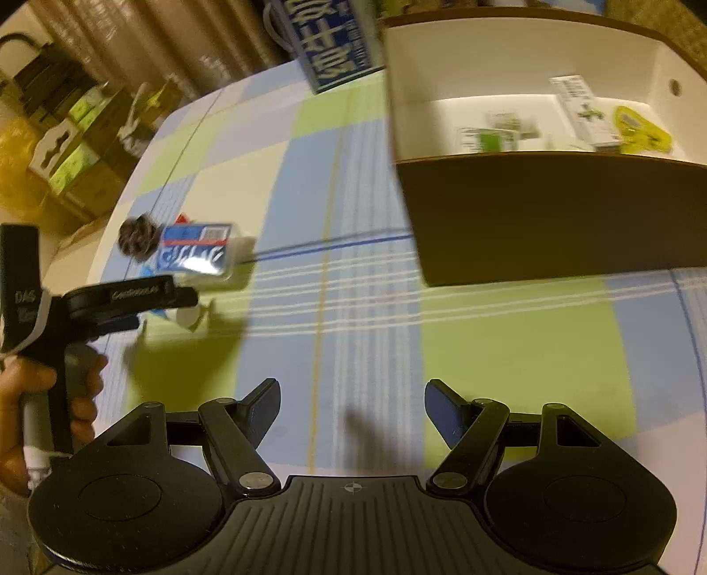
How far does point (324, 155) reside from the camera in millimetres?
333

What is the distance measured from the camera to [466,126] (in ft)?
0.96

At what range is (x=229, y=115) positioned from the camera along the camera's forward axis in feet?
1.49

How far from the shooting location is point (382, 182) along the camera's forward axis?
29.1 centimetres

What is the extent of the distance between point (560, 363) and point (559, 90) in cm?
29.0

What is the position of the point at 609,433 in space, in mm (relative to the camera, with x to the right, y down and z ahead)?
(165, 80, 154)

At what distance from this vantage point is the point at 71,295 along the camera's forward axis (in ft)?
0.53

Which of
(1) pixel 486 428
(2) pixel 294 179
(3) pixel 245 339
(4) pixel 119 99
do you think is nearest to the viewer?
(1) pixel 486 428

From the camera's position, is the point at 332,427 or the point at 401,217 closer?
the point at 332,427

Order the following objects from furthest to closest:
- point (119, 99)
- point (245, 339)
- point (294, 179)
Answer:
point (119, 99)
point (294, 179)
point (245, 339)

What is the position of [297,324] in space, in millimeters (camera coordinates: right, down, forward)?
(-43, 13, 256)

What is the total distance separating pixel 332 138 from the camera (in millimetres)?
341

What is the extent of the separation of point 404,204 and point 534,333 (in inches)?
4.91

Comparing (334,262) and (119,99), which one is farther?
(119,99)

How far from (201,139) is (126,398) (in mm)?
403

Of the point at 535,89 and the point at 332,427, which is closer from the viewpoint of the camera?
the point at 332,427

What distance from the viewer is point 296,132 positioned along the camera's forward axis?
368 mm

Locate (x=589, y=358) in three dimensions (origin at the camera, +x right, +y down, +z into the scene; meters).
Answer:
(0.158, 0.034, 0.178)

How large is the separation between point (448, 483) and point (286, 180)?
336 millimetres

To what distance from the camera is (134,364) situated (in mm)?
296

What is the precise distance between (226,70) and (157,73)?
1.212ft

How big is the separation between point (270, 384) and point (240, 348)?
15.3 cm

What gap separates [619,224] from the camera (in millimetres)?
143
